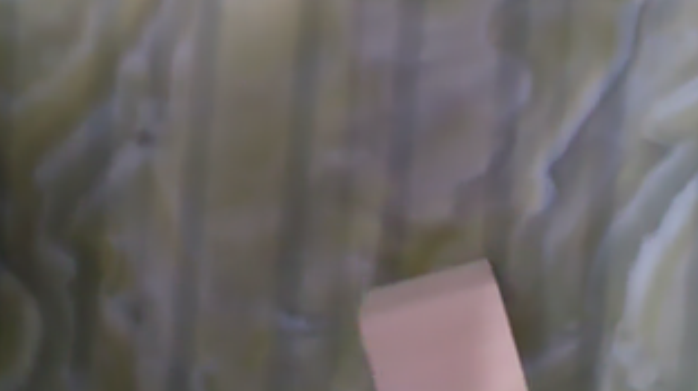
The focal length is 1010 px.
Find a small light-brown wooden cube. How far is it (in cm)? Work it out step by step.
Position in the image: (437, 336)
Opposite edges: (374, 374), (512, 336)
Size in the image = √((512 - 374)² + (374 - 336)²) = 143 px
True size ≈ 4.9 cm
Distance from the camera = focal length × true size / size in the image = 1010 × 4.9 / 143 = 34.6 cm
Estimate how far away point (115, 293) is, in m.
0.403
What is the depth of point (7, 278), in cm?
40.5
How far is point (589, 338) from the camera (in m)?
0.393
